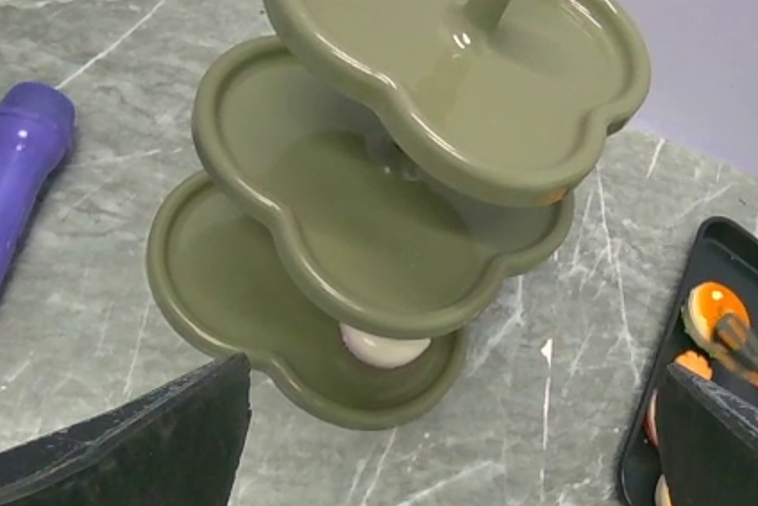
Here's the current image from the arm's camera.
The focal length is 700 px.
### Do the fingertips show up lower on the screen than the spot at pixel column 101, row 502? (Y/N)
N

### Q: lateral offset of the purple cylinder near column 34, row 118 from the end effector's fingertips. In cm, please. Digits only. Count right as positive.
-29.0

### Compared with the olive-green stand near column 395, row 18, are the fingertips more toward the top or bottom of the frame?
bottom

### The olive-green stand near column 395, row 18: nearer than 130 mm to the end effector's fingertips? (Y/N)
N

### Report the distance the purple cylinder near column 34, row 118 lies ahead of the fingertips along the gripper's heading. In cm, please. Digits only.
29.3

